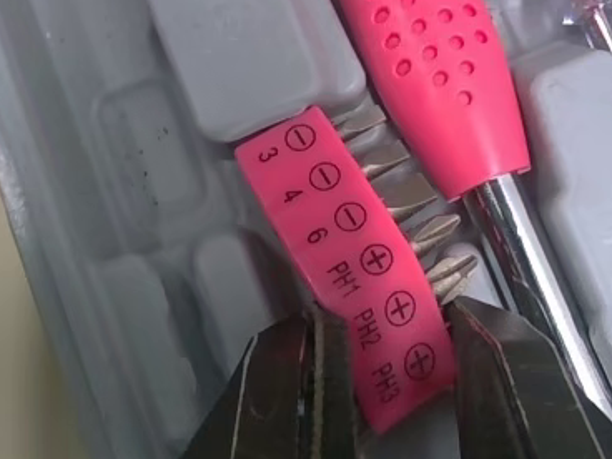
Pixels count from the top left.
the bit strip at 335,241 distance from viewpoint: 100 millimeters
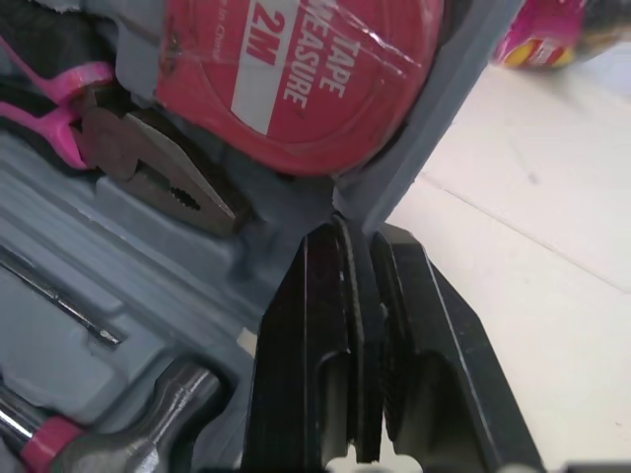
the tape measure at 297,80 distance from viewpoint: 71 millimeters
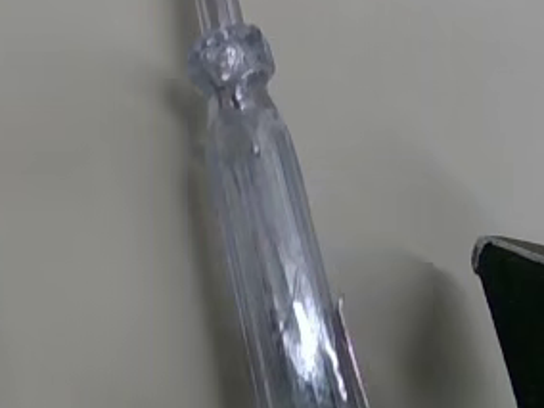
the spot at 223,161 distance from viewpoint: 109 millimeters
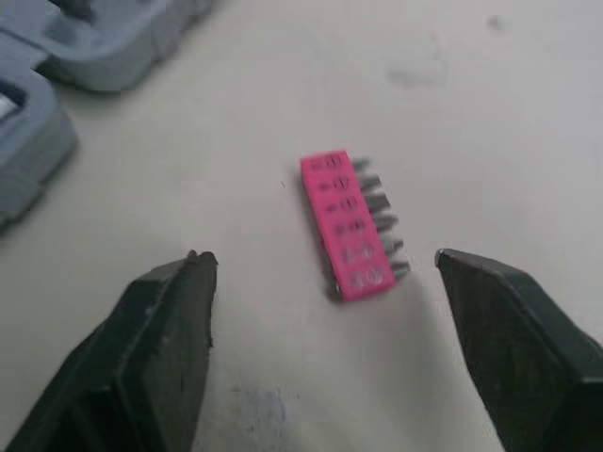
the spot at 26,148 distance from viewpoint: 108 millimeters
